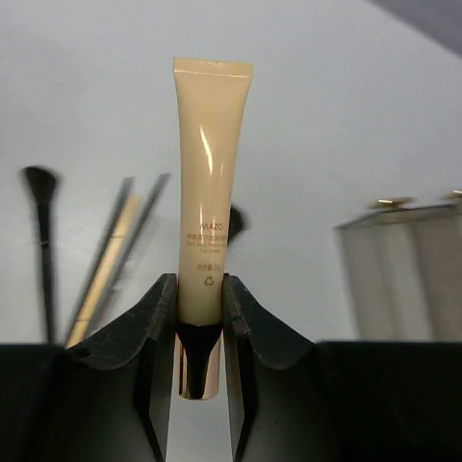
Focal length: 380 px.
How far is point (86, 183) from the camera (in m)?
0.331
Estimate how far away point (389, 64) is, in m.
0.420
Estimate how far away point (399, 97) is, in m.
0.414
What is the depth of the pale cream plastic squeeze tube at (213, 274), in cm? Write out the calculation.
Physical span ≈ 11.0 cm
Edge pixels: (213, 61), (213, 397)
Span in the image = 397 - 61 = 336 px
Distance from the camera = focal length * physical span / span in the image = 380 * 11.0 / 336 = 12.4 cm
